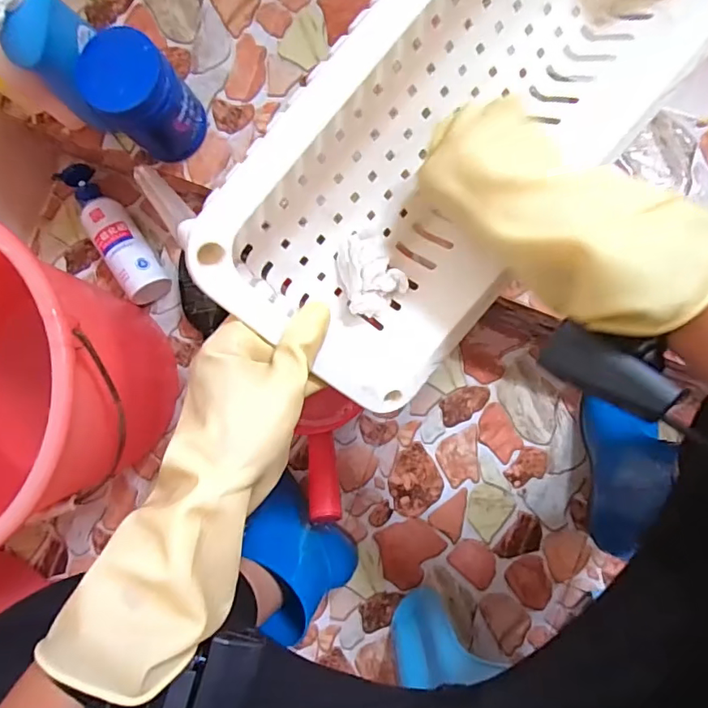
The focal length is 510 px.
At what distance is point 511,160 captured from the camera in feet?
1.025

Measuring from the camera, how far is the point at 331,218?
0.415 meters

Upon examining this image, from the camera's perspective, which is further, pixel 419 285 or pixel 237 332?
pixel 419 285

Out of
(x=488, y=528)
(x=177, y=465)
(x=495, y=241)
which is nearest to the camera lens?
(x=177, y=465)

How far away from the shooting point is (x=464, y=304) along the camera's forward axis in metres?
0.391

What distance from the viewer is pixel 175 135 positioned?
0.574 metres

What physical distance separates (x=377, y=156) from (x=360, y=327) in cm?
14.4

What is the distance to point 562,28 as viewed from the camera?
1.440 feet

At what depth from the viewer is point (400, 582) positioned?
69.7 cm

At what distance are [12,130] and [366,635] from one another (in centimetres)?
85.6

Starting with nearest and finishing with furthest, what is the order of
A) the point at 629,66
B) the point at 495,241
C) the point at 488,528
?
the point at 495,241
the point at 629,66
the point at 488,528

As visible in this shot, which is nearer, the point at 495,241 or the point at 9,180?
the point at 495,241

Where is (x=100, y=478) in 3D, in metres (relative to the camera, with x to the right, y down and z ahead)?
(-0.267, 0.131, 0.531)

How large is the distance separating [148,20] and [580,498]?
83.7 cm

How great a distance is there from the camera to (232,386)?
11.08 inches

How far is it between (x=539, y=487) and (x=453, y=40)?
0.543 m

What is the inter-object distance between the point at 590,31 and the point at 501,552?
59.9cm

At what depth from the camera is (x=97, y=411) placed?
0.501m

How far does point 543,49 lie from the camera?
1.441 feet

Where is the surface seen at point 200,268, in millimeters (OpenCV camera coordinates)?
(-83, -46, 275)

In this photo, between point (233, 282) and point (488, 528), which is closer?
point (233, 282)

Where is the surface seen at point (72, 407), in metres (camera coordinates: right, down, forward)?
(-0.244, 0.047, 0.438)

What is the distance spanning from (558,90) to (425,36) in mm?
131
